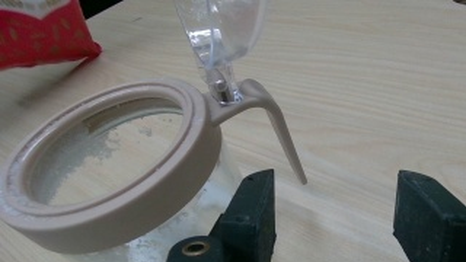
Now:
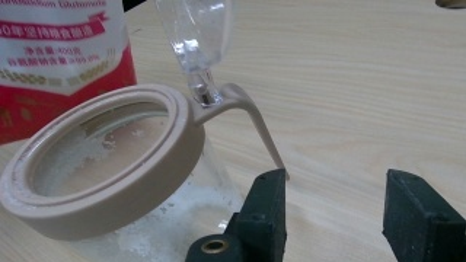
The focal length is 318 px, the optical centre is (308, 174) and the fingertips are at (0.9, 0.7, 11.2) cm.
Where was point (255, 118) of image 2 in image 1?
[275, 118]
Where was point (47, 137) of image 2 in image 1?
[46, 135]
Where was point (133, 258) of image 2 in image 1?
out of view
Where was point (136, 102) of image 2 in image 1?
[144, 97]
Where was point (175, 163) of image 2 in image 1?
[192, 168]
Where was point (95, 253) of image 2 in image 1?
out of view
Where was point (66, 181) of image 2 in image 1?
[67, 183]
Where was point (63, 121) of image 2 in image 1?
[64, 117]
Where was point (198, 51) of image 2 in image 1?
[221, 44]
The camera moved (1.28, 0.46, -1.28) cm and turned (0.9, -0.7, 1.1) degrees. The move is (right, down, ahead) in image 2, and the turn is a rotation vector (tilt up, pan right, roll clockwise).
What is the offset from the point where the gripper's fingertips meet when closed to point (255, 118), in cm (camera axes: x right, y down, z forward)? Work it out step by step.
Match in image 1: (275, 118)
Lens distortion: small
With the camera's turn undone = (275, 118) rotated by (-0.9, 0.7, -1.1) degrees = (278, 124)
Parallax in x = 278 − 255 = 23 px
Pixels from centre = 278 − 308 = -30 px
Depth = (focal length × move right − pixels from centre × move ahead) / parallax = (318 × 1.28 − (-30) × (-1.28)) / 23 = (407.04 − 38.4) / 23 = 368.64 / 23 = 16.0 cm
Right of the camera = (x − centre x) × depth / focal length = (255 − 308) × 16.0 / 318 = -2.7 cm
Down from the camera = (y − centre y) × depth / focal length = (118 − 174) × 16.0 / 318 = -2.8 cm
Offset = (right, down, depth) − fingertips = (-2.7, -2.8, 16.0) − (0.9, 0.7, 11.2) = (-3.6, -3.5, 4.8) cm
Between the fingers? no
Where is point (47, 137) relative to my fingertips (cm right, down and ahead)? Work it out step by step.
Match in image 1: (46, 135)
Lens distortion: small
With the camera's turn undone = (46, 135) rotated by (-0.9, 0.7, -1.1) degrees = (52, 145)
Parallax in y = 145 − 137 = 8 px, too small to triangulate
Depth by eye ≈ 14.2 cm
Right of the camera ≈ -11.8 cm
Down from the camera ≈ -1.7 cm
Offset = (right, down, depth) − fingertips = (-11.8, -1.7, 14.2) − (0.9, 0.7, 11.2) = (-12.7, -2.4, 3.0) cm
Between the fingers? no
